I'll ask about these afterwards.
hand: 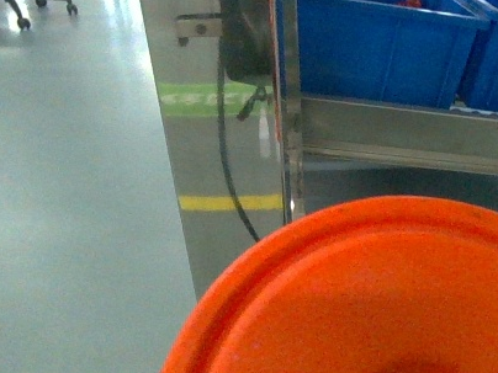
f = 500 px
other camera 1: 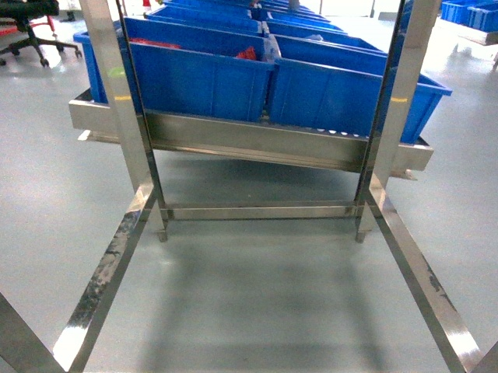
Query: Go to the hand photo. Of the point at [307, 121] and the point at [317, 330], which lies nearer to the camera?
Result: The point at [317, 330]
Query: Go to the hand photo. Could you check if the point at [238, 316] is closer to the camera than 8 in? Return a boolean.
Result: True
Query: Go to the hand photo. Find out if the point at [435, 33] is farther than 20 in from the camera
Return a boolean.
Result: True
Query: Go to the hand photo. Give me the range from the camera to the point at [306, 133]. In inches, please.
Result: 32.2 in
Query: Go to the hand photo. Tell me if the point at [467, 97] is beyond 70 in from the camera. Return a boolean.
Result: False
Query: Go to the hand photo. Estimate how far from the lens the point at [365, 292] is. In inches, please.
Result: 3.2 in
